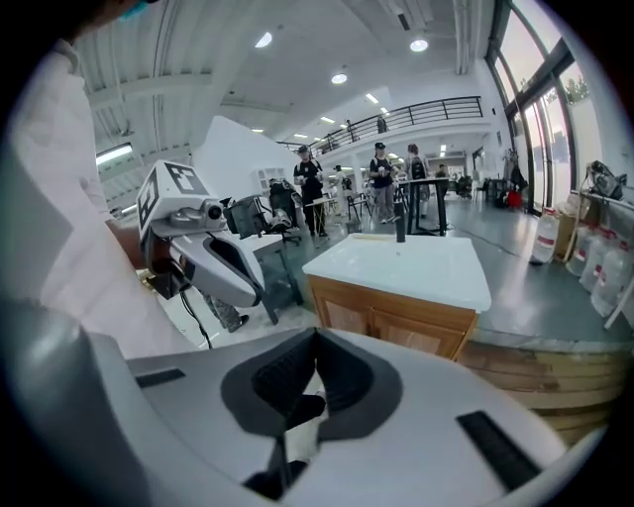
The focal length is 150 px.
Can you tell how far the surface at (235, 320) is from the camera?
134.1 cm
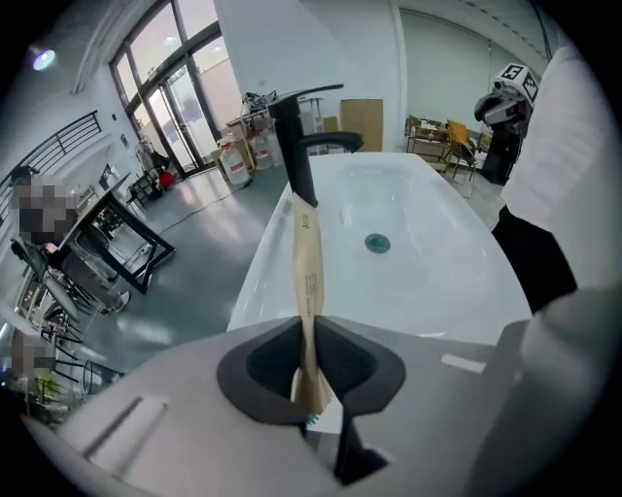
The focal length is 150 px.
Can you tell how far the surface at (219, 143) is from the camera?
173.6 cm
